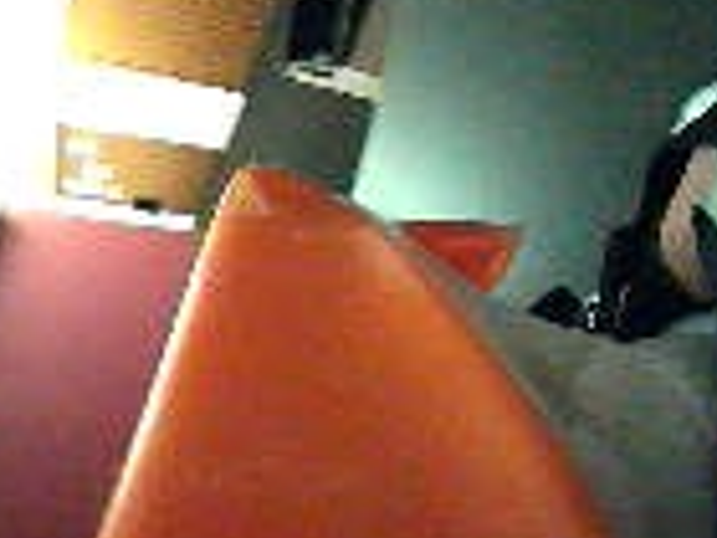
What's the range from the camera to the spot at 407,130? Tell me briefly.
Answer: The distance from the camera to the spot at 407,130 is 72.8 cm.
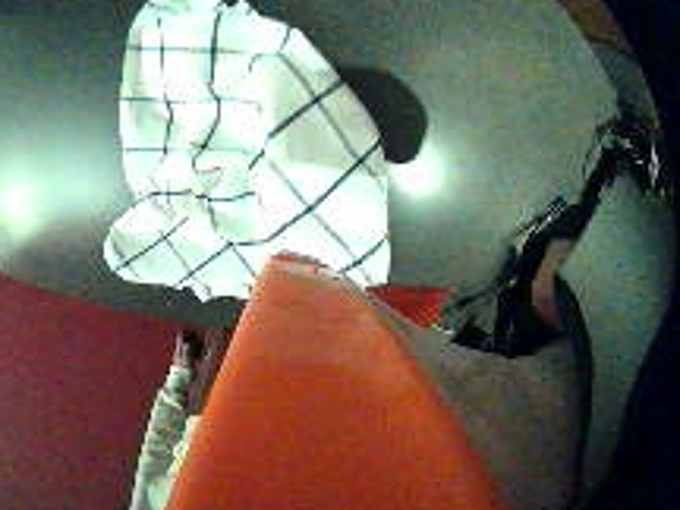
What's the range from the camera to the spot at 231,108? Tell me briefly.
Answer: The distance from the camera to the spot at 231,108 is 18.3 cm.
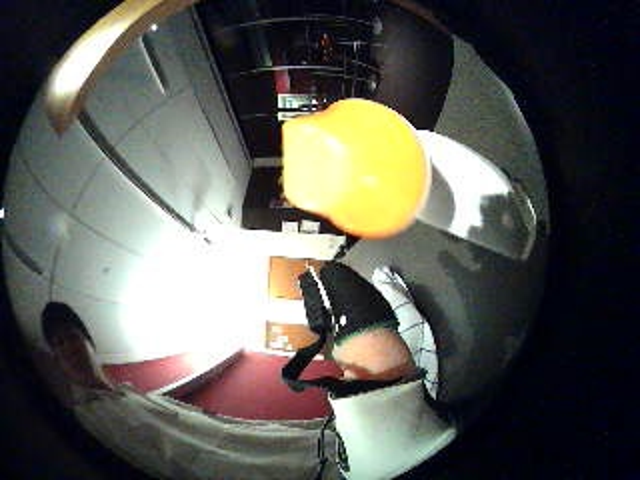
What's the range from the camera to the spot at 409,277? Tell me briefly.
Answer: The distance from the camera to the spot at 409,277 is 29.8 cm.
